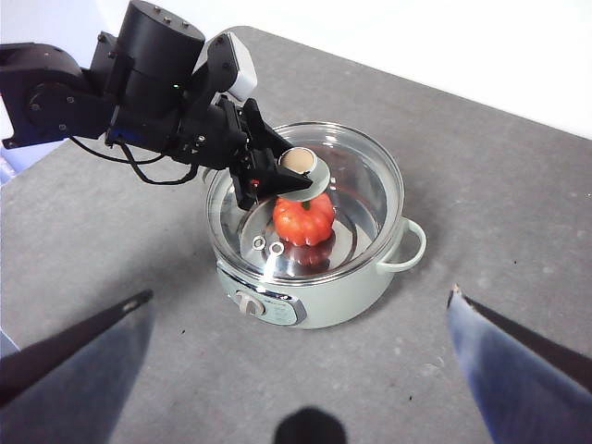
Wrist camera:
est. distance the spot at pixel (198, 80) to the lid at pixel (365, 185): 285 mm
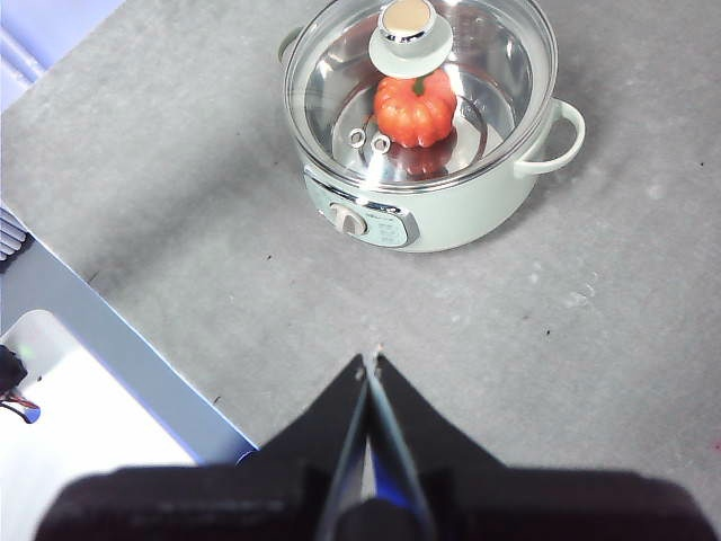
est. distance the lid at pixel (412, 69) to the pot at pixel (451, 221): 132 mm
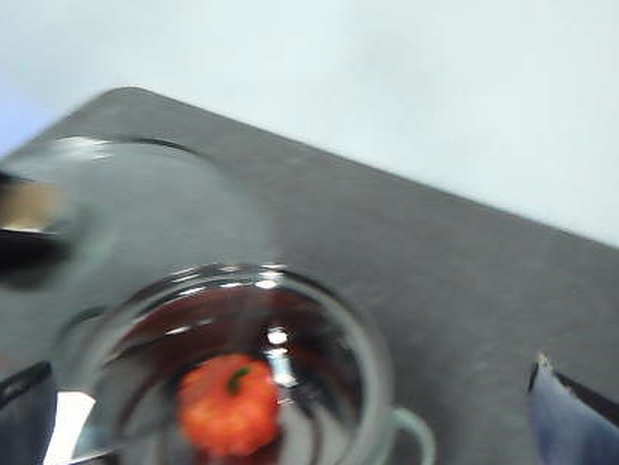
est. distance the pumpkin at pixel (230, 405) to the spot at pixel (57, 251): 204 mm
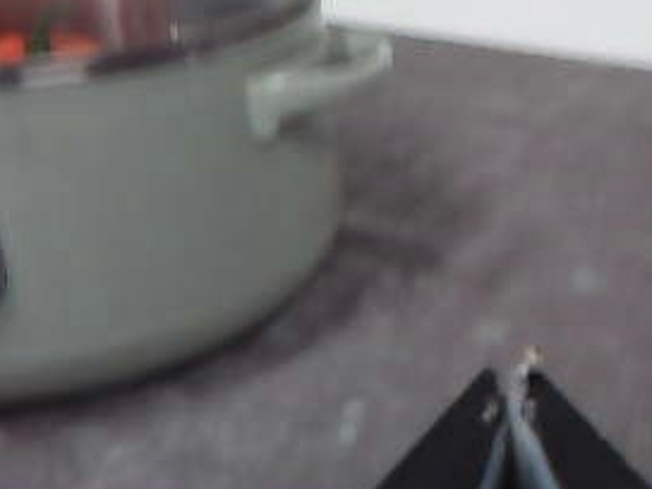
est. distance the spot at pixel (219, 379) to the spot at pixel (454, 430): 337 mm
